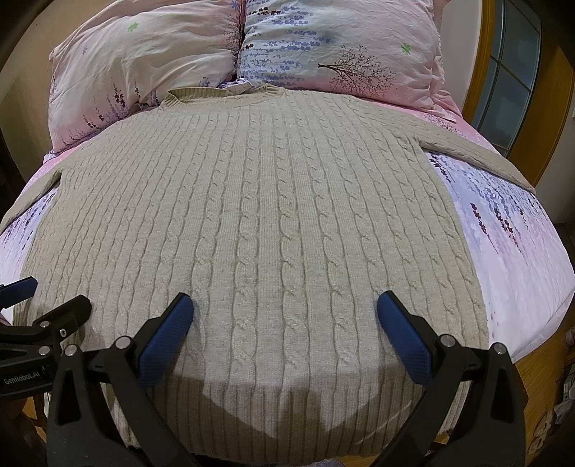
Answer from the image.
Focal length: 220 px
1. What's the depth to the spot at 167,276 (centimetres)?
11.8 centimetres
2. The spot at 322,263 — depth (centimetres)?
12.6 centimetres
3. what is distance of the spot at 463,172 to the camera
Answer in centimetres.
20.5 centimetres
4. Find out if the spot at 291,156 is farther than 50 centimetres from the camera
no
